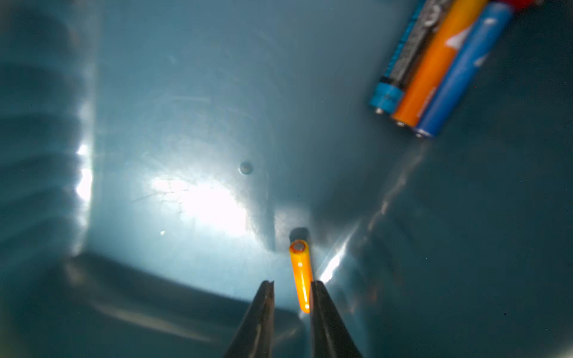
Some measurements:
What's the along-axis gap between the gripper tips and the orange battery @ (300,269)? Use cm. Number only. 1.5
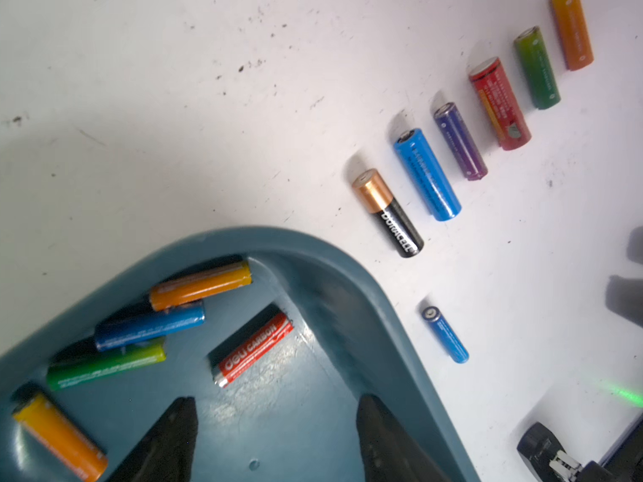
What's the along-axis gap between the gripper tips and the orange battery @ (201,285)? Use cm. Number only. 3.9
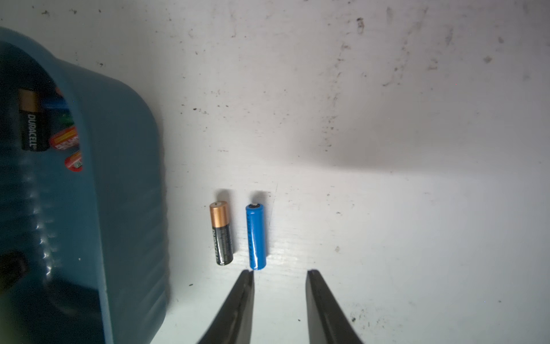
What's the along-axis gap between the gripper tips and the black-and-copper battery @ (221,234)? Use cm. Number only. 5.2
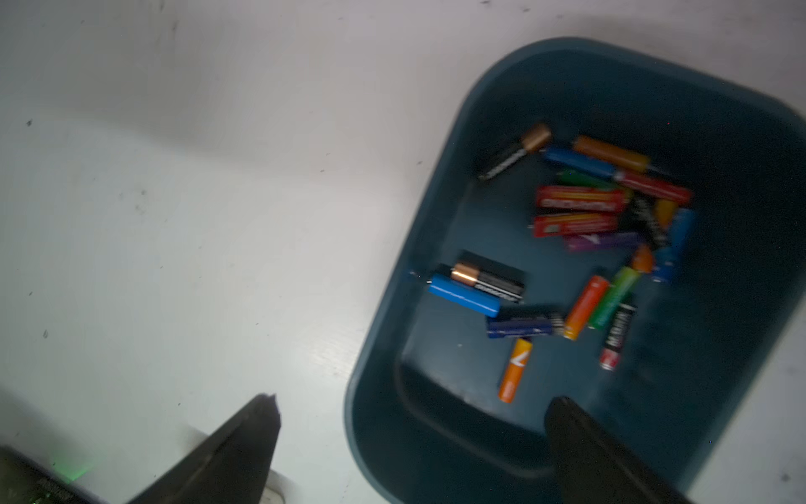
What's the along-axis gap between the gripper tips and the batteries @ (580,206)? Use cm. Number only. 11.0
